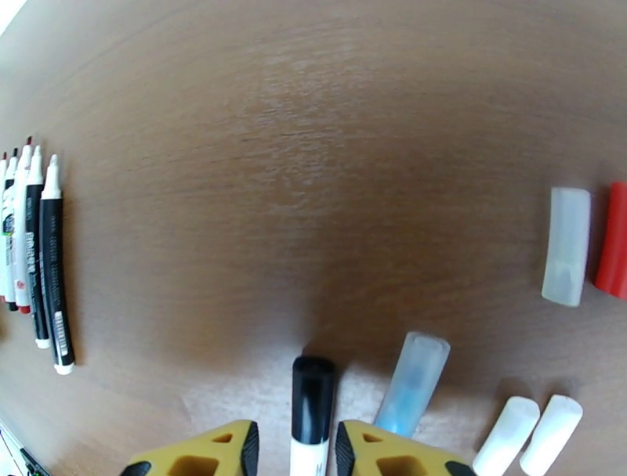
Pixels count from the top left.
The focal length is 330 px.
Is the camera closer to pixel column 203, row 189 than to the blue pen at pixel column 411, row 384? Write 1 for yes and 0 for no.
0

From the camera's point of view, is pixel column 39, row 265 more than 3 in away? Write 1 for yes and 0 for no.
1

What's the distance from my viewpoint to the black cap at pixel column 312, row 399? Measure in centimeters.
10.8 cm

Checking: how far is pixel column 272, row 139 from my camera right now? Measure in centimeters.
11.1 cm

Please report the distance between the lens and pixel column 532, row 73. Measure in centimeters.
7.8 cm

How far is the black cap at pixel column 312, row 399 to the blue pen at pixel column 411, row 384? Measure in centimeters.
3.4 cm

